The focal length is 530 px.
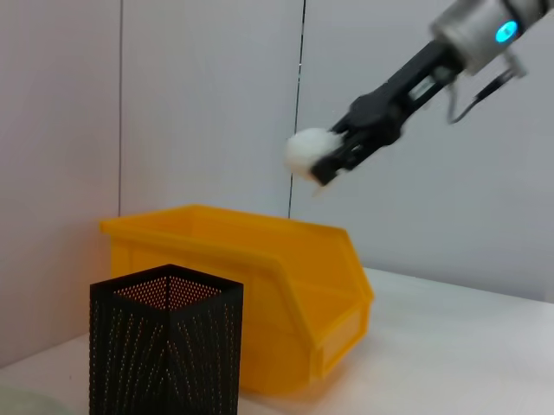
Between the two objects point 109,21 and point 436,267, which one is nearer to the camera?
point 109,21

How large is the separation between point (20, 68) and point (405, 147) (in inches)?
21.82

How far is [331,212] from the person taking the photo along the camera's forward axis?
871 millimetres

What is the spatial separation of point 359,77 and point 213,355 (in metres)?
0.60

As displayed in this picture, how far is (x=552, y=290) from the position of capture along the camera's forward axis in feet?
2.44

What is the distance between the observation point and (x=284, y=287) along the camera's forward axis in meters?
0.39

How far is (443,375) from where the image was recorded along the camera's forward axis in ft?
1.59

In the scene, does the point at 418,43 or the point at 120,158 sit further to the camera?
the point at 418,43

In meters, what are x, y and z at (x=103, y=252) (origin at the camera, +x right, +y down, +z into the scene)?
(-0.168, 0.043, 0.531)

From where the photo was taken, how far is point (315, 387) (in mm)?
449

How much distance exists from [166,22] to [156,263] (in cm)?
27.5

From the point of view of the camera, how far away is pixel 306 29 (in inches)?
33.33

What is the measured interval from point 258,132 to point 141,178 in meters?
0.26

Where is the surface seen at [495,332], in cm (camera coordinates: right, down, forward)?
(25.2, 13.8, 59.8)

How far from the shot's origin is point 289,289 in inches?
15.15

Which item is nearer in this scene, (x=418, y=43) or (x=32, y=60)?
(x=32, y=60)

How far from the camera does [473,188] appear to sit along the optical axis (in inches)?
30.34
